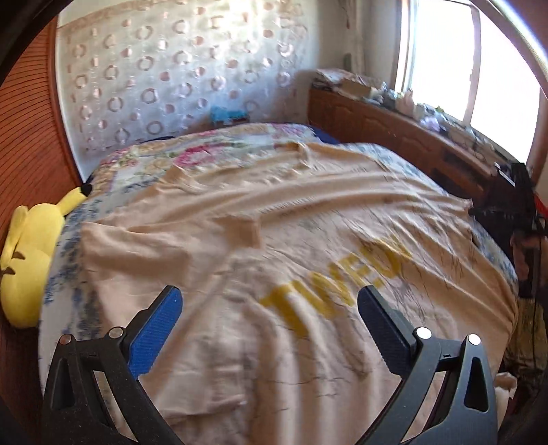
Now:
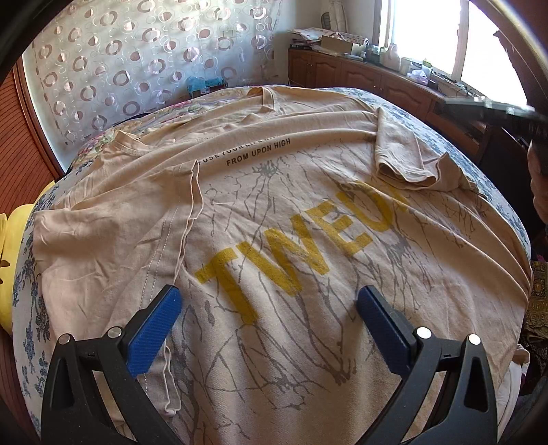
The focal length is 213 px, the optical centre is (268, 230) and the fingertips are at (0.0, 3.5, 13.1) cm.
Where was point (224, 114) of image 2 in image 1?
[267, 165]
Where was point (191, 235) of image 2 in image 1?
[255, 271]
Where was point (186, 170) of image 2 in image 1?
[249, 218]
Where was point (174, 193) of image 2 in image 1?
[237, 236]
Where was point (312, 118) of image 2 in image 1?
[342, 180]
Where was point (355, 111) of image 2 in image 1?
[375, 173]
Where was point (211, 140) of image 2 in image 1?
[263, 192]
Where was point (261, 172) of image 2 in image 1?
[305, 226]
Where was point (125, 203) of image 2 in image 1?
[193, 237]
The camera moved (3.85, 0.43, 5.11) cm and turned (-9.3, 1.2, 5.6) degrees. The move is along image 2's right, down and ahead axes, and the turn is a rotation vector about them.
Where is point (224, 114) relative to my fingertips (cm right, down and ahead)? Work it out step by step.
Same point in image 1: (267, 165)
Lens distortion: too large to triangulate
Depth by eye ≈ 25.1 cm
Right of the camera ≈ -6.0 cm
Down from the camera ≈ -15.7 cm
From the fingertips = (right, down, depth) − fingertips = (-6.0, -15.7, 25.1) − (0.0, 3.5, 13.1) = (-6.0, -19.2, 12.0) cm
Between the fingers? no
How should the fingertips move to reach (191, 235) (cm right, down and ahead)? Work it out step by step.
Same point in image 1: (255, 271)
Lens distortion: small
Corrected for the turn = (255, 271) rotated by (9.3, -1.2, -5.6) degrees = (253, 237)
Shift in x = 253 − 191 = 62 px
Pixels from centre = 253 − 268 = -15 px
Depth = (focal length × move right − pixels from centre × move ahead) ÷ shift = (213 × 3.85 − (-15) × 5.11) ÷ 62 = (820.05 − (-76.65)) ÷ 62 = 896.7 ÷ 62 = 14.5 cm
Right of the camera ≈ -5.5 cm
Down from the camera ≈ 0.4 cm
From the fingertips = (right, down, depth) − fingertips = (-5.5, 0.4, 14.5) − (0.0, 3.5, 13.1) = (-5.5, -3.1, 1.4) cm
Between the fingers? no
